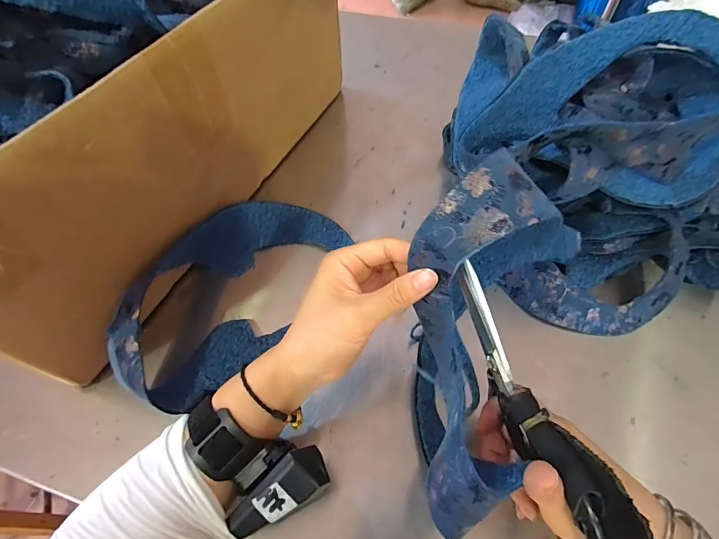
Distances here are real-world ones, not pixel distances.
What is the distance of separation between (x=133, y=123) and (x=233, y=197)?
15.5 centimetres

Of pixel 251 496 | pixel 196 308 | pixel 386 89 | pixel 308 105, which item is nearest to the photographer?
pixel 251 496

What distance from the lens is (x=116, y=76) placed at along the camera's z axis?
0.897ft

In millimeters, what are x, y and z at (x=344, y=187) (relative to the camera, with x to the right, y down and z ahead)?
(-18, -103, 493)

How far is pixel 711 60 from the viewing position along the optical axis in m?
0.333

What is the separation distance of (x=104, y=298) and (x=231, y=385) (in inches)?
5.83

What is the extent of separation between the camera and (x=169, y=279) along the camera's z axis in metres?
0.405

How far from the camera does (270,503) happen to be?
25.5 centimetres

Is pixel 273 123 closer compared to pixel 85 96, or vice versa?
pixel 85 96

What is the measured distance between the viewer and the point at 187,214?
0.379 meters

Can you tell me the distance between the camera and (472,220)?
22.3 centimetres

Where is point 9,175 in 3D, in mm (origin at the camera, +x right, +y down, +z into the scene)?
(-208, -56, 235)

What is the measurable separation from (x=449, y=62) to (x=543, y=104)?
316 millimetres

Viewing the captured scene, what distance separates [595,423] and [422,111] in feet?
1.469

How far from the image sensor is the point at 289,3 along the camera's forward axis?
402mm

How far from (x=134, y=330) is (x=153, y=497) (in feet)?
0.437

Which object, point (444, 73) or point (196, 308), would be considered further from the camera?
point (444, 73)

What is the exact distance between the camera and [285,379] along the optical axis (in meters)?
0.256

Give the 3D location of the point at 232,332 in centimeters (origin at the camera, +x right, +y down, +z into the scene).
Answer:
(-12.1, 6.0, 37.6)

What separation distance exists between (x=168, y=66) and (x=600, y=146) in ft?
1.139

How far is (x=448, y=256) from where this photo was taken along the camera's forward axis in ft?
0.764

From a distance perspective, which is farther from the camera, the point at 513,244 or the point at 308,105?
the point at 308,105

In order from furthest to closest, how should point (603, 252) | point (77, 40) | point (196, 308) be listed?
point (196, 308) > point (603, 252) > point (77, 40)
